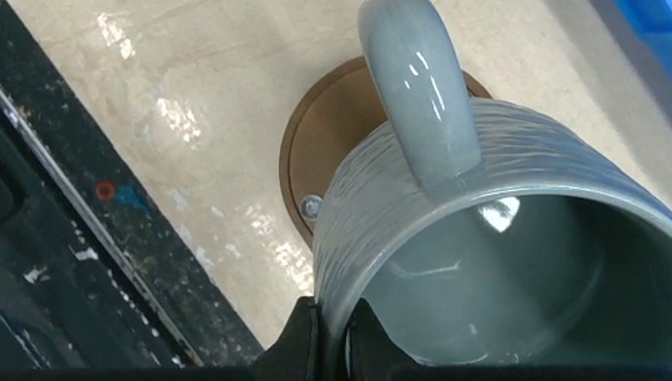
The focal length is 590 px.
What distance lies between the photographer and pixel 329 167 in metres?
0.25

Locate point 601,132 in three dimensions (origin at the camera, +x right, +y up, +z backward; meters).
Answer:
(0.122, 0.027, -0.265)

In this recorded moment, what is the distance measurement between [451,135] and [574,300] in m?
0.09

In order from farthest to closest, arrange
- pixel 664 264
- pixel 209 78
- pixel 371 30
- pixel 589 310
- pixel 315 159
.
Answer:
pixel 209 78 > pixel 315 159 > pixel 589 310 > pixel 664 264 > pixel 371 30

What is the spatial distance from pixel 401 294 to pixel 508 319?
0.04m

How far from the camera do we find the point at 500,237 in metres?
0.19

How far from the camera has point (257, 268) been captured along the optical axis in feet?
0.96

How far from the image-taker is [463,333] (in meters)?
0.19

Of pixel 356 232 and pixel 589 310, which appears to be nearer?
pixel 356 232

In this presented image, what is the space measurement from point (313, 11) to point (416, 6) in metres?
0.16

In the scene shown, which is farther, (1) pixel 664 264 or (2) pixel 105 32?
(2) pixel 105 32

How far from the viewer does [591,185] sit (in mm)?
111

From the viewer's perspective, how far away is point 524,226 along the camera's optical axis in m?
0.18

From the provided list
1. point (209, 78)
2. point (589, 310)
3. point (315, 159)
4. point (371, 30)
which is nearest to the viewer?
point (371, 30)

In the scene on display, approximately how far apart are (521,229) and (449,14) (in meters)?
0.12

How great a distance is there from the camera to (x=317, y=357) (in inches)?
3.82

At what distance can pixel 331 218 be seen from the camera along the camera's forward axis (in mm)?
156

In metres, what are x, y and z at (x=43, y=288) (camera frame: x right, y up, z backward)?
(-0.150, -0.050, -0.303)

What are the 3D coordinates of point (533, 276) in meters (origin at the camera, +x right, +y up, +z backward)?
(0.063, -0.027, -0.185)

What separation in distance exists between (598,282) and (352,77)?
0.12 m

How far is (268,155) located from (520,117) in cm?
15.5

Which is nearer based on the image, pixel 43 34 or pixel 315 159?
pixel 315 159

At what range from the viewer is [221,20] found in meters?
0.27
